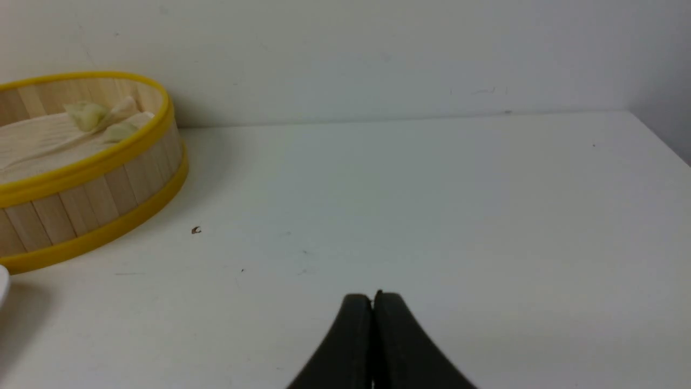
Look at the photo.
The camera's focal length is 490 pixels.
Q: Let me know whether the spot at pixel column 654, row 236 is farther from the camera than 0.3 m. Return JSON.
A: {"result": true}
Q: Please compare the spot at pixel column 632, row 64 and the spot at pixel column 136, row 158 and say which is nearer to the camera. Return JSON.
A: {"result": "spot at pixel column 136, row 158"}
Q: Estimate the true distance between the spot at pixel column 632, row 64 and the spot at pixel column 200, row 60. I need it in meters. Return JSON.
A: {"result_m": 0.492}
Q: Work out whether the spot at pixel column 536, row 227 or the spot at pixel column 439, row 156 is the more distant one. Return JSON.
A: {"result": "spot at pixel column 439, row 156"}
